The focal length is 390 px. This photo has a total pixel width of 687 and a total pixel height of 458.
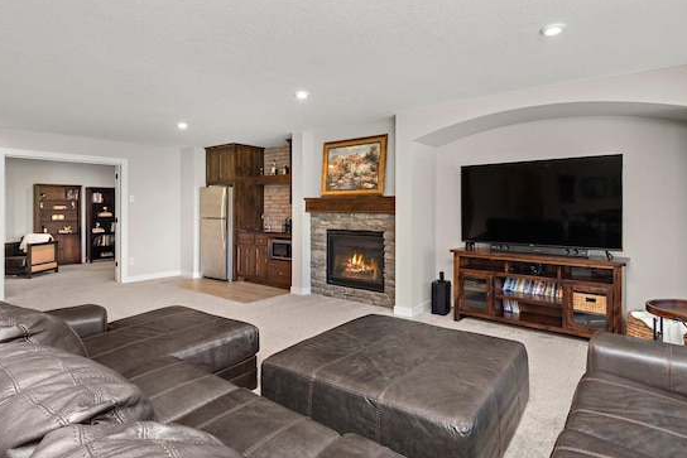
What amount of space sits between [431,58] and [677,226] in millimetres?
2670

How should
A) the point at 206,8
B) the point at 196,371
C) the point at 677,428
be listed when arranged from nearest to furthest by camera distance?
the point at 677,428
the point at 196,371
the point at 206,8

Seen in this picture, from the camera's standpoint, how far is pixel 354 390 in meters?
1.75

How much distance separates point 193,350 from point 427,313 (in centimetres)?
304

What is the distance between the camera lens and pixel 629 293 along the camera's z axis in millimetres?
3651

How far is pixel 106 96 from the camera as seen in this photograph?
3892 millimetres

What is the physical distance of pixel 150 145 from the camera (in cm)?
683

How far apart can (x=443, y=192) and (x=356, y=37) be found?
105 inches

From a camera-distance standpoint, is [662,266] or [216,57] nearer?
[216,57]

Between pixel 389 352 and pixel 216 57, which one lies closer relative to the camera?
pixel 389 352

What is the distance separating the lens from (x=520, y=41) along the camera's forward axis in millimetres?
2539

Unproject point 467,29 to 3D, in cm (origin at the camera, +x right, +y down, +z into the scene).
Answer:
(77, -123, 239)

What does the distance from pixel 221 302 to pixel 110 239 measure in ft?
20.9

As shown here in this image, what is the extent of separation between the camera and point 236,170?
6.67 metres

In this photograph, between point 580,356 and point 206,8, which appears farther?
point 580,356

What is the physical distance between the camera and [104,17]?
2289mm

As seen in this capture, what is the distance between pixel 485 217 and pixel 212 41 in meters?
3.16

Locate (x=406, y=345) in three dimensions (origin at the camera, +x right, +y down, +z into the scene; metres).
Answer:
(0.36, 0.66, 2.23)

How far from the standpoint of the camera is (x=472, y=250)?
4292 millimetres

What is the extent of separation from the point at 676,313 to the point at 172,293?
5594mm

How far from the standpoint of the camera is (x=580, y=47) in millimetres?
2610

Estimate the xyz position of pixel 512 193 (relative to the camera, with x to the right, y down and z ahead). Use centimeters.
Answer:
(178, -37, 409)

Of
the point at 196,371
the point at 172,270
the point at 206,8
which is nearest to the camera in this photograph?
the point at 196,371
